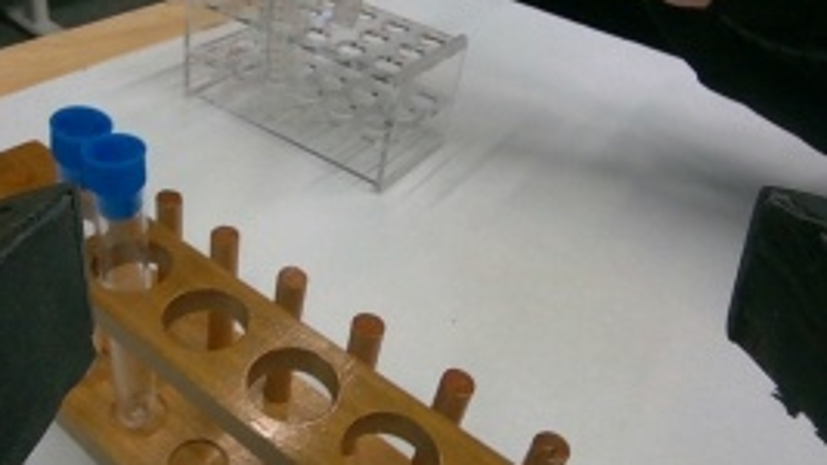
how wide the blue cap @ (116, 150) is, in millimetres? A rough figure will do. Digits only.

15

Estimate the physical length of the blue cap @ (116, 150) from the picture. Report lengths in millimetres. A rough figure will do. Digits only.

22

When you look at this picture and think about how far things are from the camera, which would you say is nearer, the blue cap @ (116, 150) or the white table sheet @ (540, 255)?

blue cap

